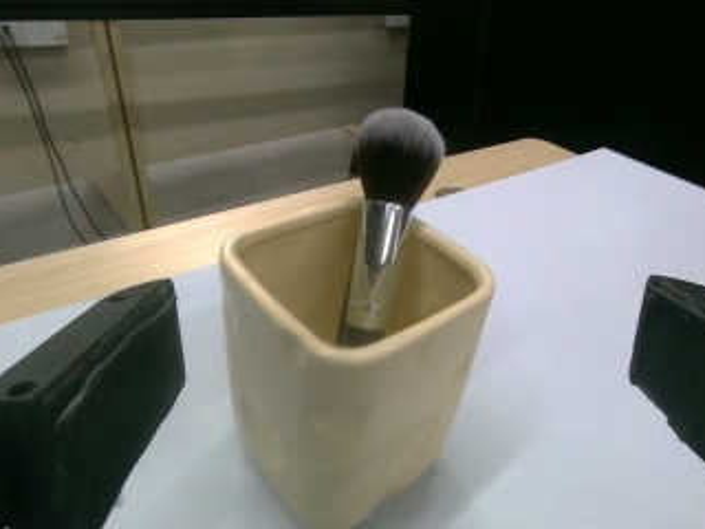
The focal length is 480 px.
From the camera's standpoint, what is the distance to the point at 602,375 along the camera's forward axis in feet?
0.935

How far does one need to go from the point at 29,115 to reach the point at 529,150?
1.131 metres

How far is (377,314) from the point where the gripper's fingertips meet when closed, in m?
0.084

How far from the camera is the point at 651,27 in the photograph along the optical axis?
97.0cm

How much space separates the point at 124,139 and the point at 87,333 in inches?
55.38

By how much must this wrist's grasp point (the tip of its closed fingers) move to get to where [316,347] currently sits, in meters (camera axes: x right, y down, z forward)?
(-0.022, 0.016, 0.022)

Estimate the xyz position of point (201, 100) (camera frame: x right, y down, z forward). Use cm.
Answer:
(-43.9, -47.8, 139.5)

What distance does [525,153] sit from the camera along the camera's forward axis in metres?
0.621

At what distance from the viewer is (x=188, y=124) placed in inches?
55.48

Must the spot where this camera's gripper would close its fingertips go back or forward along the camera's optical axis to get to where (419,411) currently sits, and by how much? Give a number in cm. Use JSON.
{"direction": "forward", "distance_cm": 5.8}

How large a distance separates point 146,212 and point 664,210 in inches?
53.59

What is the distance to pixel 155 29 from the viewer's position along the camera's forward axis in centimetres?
122.5

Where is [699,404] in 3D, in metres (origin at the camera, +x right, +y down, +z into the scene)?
(0.055, 0.022, 0.075)

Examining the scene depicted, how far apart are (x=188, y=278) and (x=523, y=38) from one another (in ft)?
4.088

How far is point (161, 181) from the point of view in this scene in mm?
1461

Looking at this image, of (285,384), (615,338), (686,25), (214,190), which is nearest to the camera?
(285,384)

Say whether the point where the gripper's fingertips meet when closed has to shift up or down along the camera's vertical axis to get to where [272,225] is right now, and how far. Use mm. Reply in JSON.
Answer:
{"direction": "up", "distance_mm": 23}

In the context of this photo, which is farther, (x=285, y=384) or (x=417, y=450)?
(x=417, y=450)

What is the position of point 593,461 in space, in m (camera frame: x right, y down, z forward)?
(0.121, 0.099, 0.237)

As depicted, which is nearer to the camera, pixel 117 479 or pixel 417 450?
pixel 117 479

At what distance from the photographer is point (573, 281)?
0.364m

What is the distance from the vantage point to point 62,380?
0.061 m

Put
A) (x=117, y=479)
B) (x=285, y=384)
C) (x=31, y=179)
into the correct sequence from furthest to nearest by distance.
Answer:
(x=31, y=179)
(x=285, y=384)
(x=117, y=479)

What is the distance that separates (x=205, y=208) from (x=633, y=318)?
1.504 metres

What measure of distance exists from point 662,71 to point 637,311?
0.883m

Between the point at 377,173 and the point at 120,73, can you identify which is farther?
the point at 120,73

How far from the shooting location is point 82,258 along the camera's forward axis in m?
0.369
